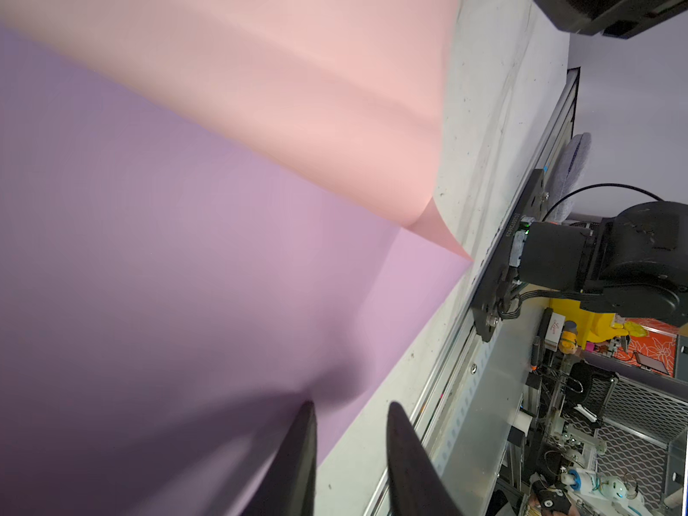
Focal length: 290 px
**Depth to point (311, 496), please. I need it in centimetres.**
Roughly 8.3 cm from the viewpoint.

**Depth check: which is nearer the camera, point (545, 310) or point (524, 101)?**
Point (524, 101) is in front.

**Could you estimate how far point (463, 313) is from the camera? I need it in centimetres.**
That's 24.6 cm.

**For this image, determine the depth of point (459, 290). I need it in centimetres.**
I'd say 22.2 cm.

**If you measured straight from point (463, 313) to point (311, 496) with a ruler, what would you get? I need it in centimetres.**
Looks like 19.9 cm.

